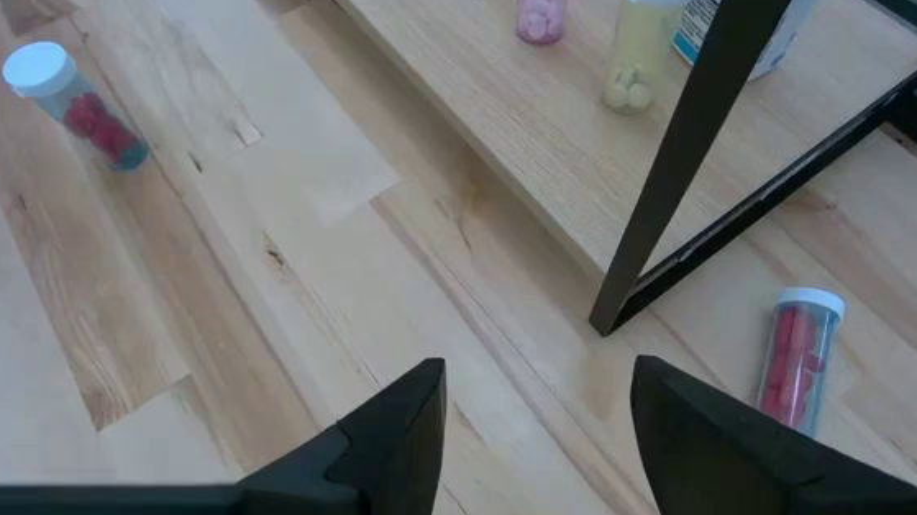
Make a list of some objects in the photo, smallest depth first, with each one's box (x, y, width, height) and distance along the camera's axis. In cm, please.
1. clear bottle with red contents: [758, 287, 87, 149]; 22.0 cm
2. clear bottle with red contents: [3, 41, 145, 130]; 22.8 cm

